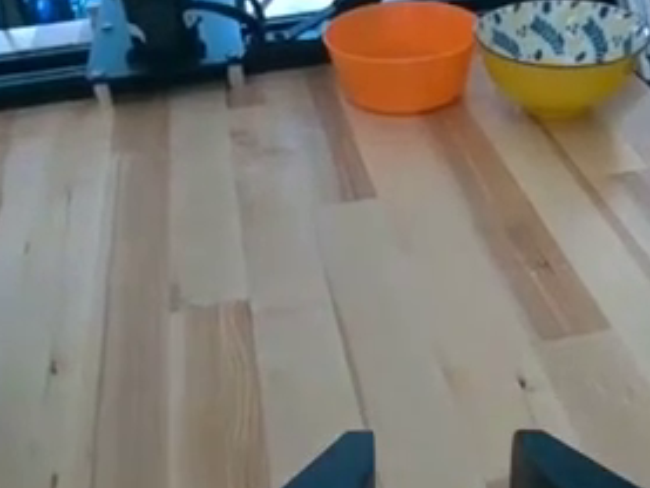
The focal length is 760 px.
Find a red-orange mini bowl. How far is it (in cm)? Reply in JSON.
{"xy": [416, 62], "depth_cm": 53.4}
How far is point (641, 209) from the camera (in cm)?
45.9
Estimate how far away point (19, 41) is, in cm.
69.1
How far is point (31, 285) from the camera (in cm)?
43.6
